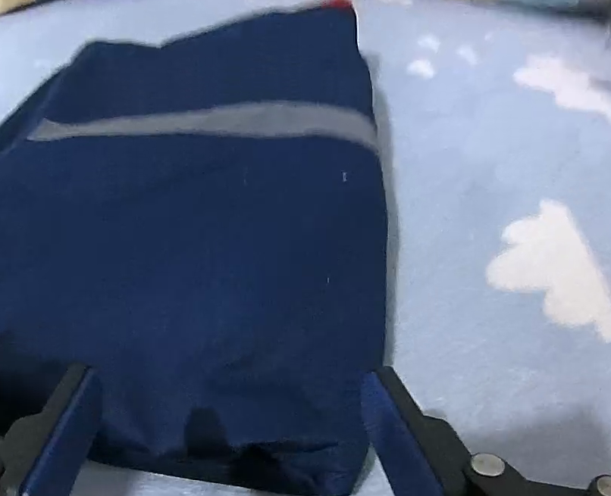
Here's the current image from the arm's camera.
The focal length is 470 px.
> How far does the camera sit from the point at (602, 325)? Answer in cm. Round it. Return JSON.
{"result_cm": 22}
> Can you tell if the point at (519, 243) is closer to the camera than the point at (183, 220)? Return JSON.
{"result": false}
> Tell me the distance from the viewpoint to the point at (498, 43). Answer in cm. Round it. Return JSON.
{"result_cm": 46}
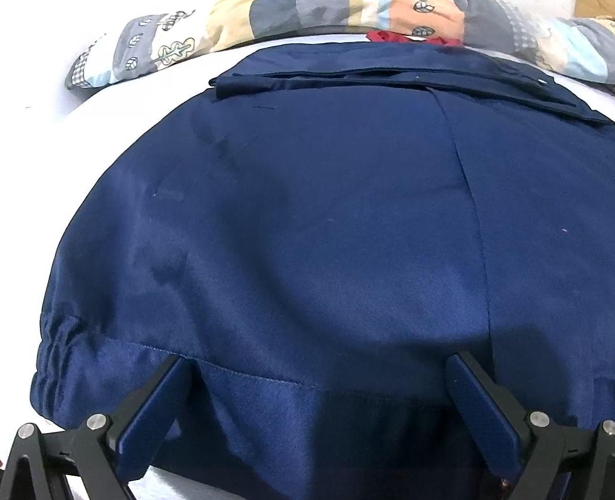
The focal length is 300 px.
> How far does the camera sit from the point at (232, 174)? Answer in cm. Round it. Return JSON.
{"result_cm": 18}
> Can you tell if the point at (522, 100) is closer to the camera than the point at (272, 379)? Return JSON.
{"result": false}
> Tell me the distance from the viewpoint to the point at (281, 109). Answer in cm. Round it. Return JSON.
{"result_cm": 23}
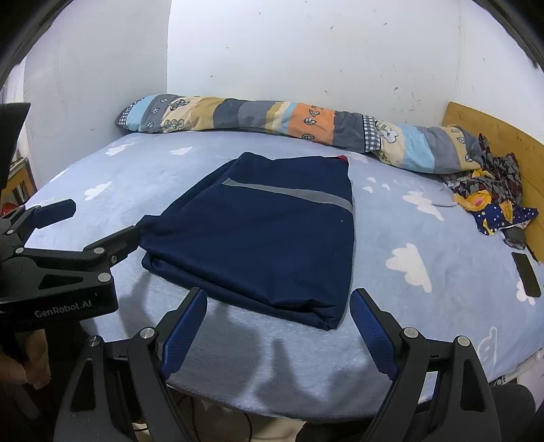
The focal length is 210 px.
> How far does the camera sit from the point at (329, 74)? Answer in cm. Round it. Return JSON.
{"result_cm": 92}
> Can you tell if the point at (175, 321) is closer to the camera than the point at (222, 252)? Return JSON.
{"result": true}
> Tell me the distance from the viewpoint to the point at (425, 259). Answer in cm. Round it. Return JSON.
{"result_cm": 29}
